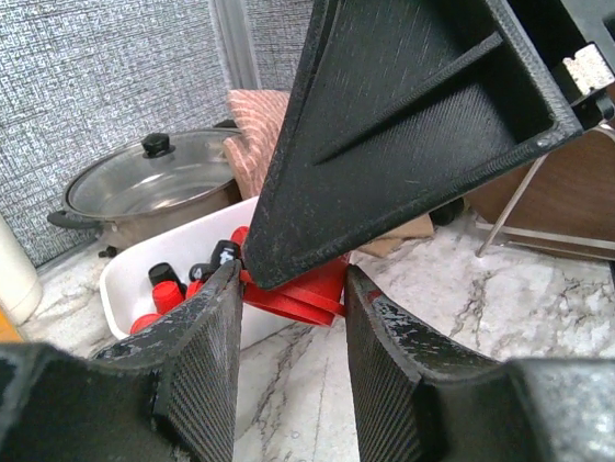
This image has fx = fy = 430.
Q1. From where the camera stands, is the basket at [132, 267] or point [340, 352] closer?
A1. Point [340, 352].

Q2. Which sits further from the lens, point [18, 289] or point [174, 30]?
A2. Point [174, 30].

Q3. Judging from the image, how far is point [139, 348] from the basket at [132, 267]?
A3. Around 40.5 centimeters.

